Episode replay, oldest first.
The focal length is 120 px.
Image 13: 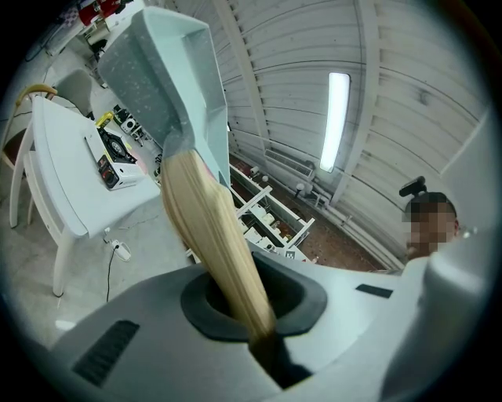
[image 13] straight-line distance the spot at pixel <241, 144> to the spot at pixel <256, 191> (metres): 2.34
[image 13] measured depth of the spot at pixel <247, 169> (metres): 2.79
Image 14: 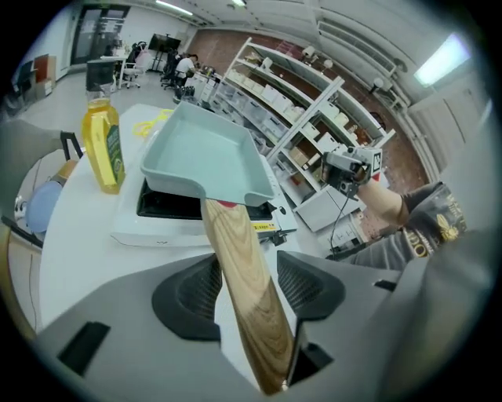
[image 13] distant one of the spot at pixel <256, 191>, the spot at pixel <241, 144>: spot at pixel <241, 144>
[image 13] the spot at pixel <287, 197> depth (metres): 2.73
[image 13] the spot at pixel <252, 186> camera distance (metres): 2.47
